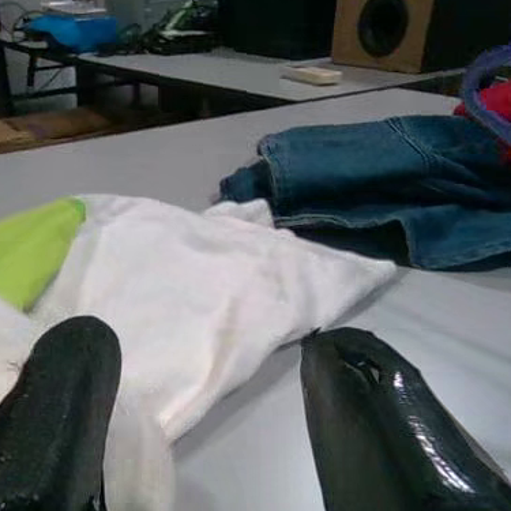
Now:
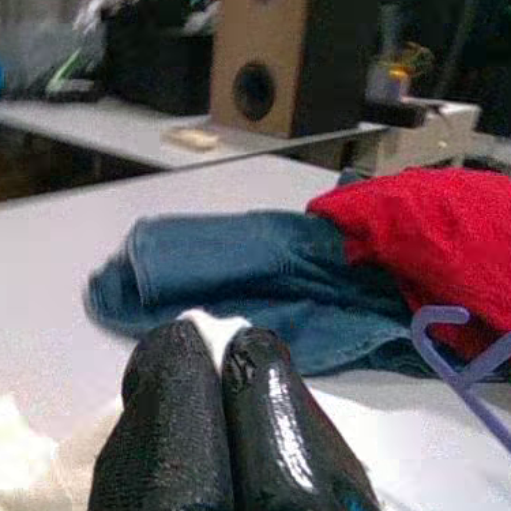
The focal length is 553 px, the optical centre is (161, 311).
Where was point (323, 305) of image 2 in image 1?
[472, 210]
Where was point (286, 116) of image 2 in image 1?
[418, 50]
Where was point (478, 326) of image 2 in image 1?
out of view
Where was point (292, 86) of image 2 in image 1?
[425, 16]
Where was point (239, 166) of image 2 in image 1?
[366, 98]
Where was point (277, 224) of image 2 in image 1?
[420, 128]
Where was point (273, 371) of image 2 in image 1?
on the gripper
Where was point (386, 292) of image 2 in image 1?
out of view
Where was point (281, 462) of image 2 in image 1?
on the gripper
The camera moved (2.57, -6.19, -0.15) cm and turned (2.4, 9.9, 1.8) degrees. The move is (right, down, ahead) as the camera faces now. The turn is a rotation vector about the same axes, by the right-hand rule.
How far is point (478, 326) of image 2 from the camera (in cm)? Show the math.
In image 1: out of view, so can't triangulate
Depth ≈ 37.4 cm
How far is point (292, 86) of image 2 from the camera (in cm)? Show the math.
In image 1: (425, 16)
Lens distortion: too large to triangulate
Depth ≈ 102.8 cm
